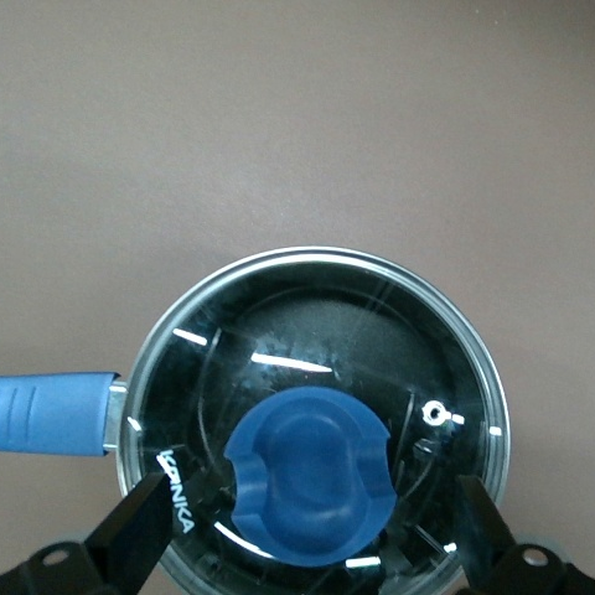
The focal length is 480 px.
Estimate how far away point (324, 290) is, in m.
0.25
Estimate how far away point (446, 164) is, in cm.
29.7
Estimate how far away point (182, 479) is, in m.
0.21
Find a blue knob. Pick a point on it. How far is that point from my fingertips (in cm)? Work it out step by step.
Where the fingertips would meet: pixel (314, 484), depth ≈ 16.4 cm
Blue knob: pixel (311, 479), depth ≈ 16.4 cm
Forward = object depth - fingertip depth = 16.4 - 16.4 = 0.0 cm
Right of the fingertips ≈ -0.1 cm
Down from the fingertips ≈ -0.2 cm
Total distance = √(forward² + right² + down²) = √(0.0² + (-0.1)² + (-0.2)²) = 0.2 cm
